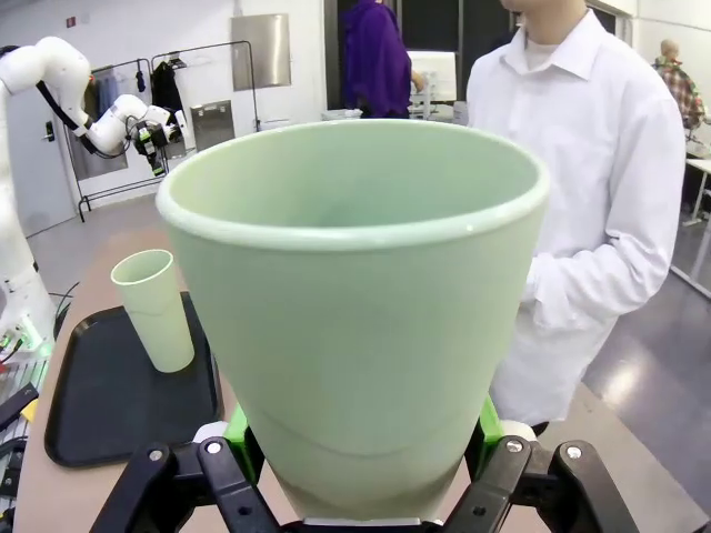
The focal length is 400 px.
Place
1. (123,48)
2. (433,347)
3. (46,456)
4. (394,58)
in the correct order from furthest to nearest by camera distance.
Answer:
(123,48)
(394,58)
(46,456)
(433,347)

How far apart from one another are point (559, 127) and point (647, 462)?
1.432m

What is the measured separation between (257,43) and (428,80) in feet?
6.734

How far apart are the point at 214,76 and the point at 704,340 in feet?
15.096

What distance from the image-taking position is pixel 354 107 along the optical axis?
2.414 metres

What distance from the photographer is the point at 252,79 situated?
3701mm

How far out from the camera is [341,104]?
4.250 meters

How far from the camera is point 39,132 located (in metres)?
2.915

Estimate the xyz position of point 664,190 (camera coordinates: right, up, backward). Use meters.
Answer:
(0.407, 0.117, -0.417)

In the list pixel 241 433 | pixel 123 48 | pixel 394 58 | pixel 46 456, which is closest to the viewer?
pixel 241 433

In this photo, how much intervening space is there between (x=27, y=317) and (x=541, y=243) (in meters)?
1.080

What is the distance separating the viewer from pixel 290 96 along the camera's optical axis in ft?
12.923

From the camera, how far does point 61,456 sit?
37.3cm

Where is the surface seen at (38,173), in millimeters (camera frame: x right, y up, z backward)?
(-3279, 1068, -3083)

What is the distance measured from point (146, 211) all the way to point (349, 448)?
402.8cm

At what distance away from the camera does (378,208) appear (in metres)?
0.119

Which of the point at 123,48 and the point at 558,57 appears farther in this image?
the point at 123,48

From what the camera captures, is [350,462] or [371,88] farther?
[371,88]

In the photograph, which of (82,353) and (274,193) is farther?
(82,353)

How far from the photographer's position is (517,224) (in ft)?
0.185

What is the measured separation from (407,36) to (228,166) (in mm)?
4822

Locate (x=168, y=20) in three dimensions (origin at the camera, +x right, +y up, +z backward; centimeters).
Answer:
(-188.8, 255.4, -309.2)

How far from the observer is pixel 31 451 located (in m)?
0.374
